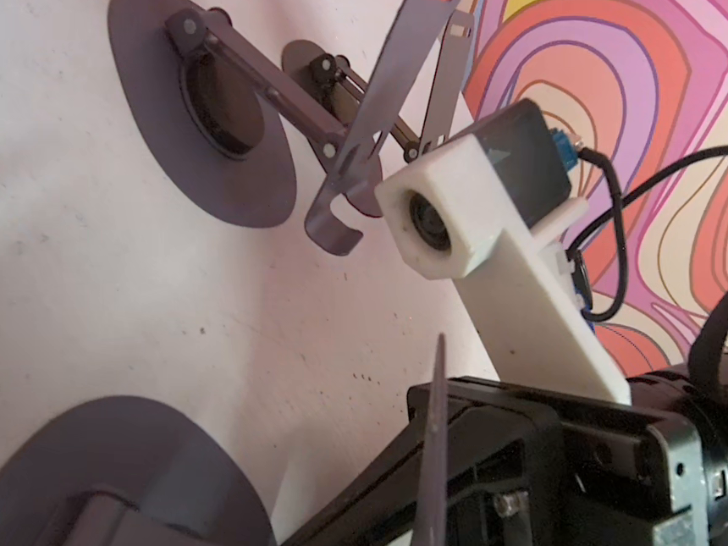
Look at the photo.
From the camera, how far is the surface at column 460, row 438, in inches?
Approximately 6.1 in.

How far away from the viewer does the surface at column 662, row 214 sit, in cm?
Approximately 68.3 cm.

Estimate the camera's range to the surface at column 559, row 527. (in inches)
Approximately 6.0 in.

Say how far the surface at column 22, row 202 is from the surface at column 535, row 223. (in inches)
Approximately 5.1 in.

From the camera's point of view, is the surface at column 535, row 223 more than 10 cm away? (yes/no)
Yes.

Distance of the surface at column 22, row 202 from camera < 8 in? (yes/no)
Yes.

